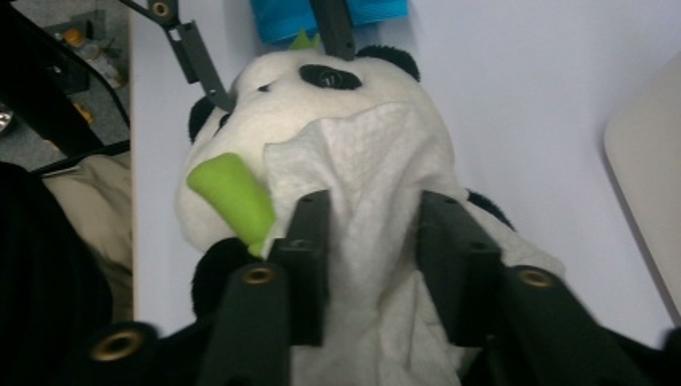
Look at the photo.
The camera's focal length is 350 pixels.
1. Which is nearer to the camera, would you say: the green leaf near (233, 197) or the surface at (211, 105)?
That's the green leaf near (233, 197).
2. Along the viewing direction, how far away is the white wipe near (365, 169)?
4.1 in from the camera.
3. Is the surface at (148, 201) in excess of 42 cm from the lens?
No.
